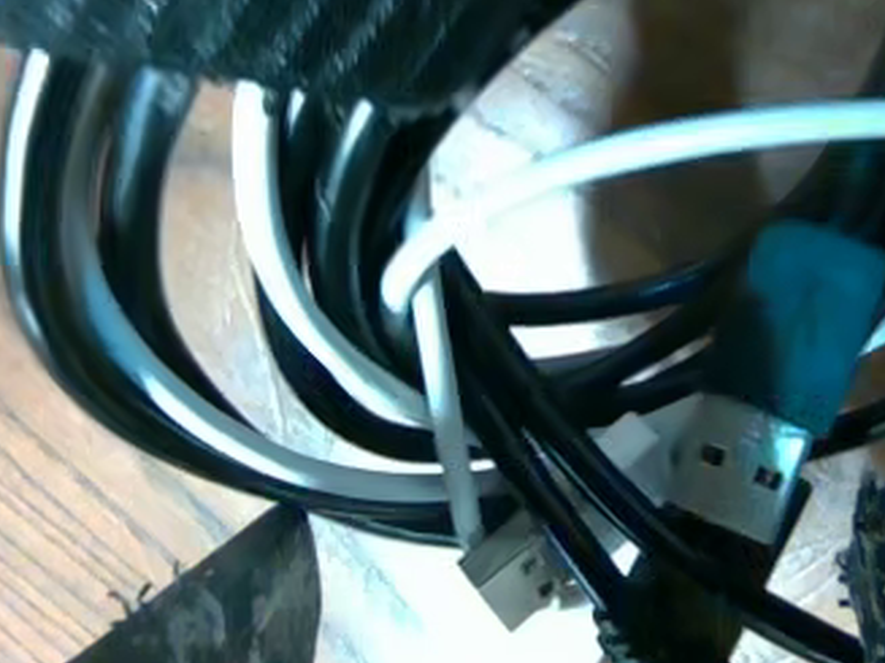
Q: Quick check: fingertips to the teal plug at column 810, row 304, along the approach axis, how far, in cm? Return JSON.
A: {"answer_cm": 1.1}
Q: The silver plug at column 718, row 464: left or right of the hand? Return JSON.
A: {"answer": "right"}
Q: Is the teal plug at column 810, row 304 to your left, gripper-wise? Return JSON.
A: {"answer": false}
